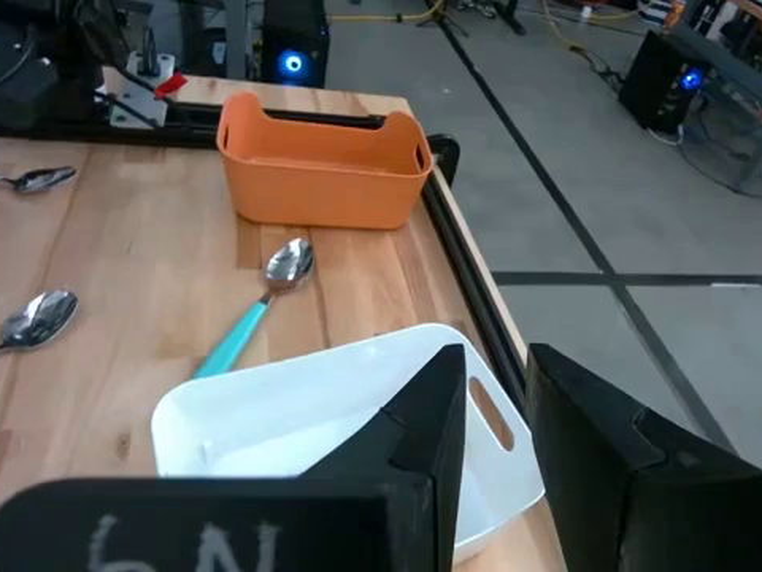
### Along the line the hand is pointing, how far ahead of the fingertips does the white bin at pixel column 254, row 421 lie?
7.1in

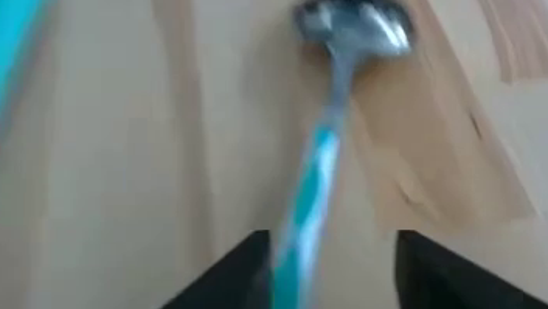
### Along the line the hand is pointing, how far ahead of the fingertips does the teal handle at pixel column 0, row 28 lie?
3.1in

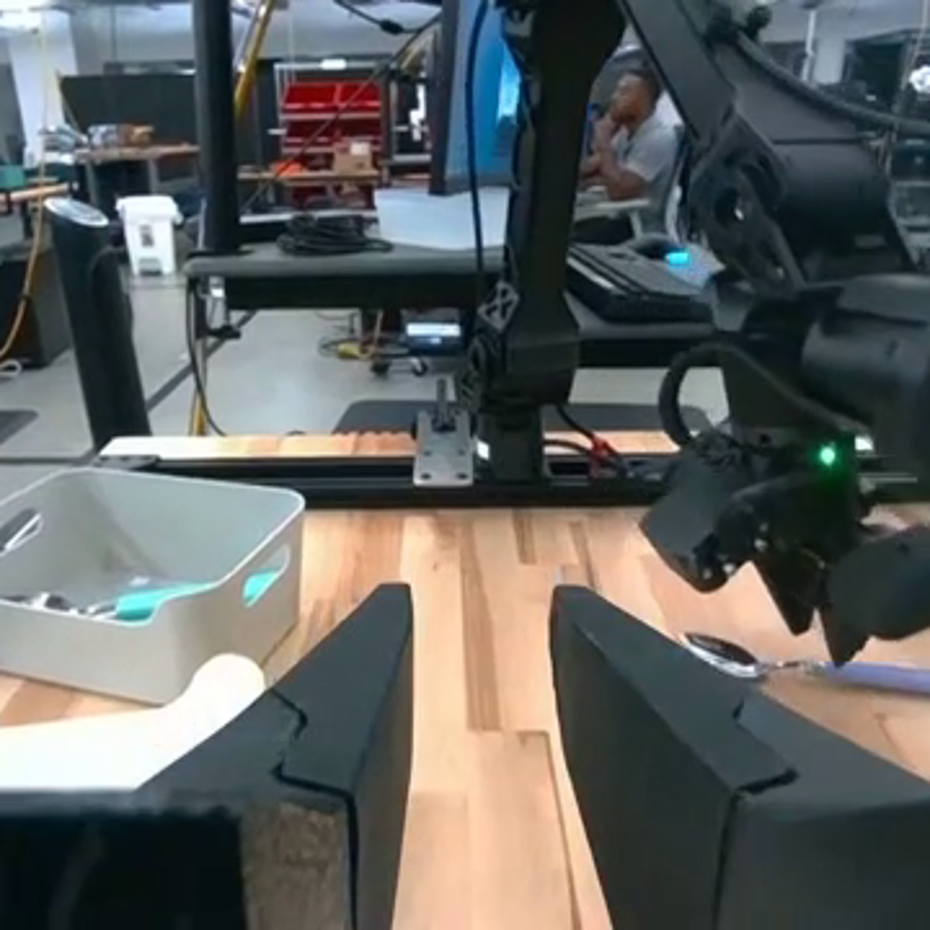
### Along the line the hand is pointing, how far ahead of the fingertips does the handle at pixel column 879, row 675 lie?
11.9in

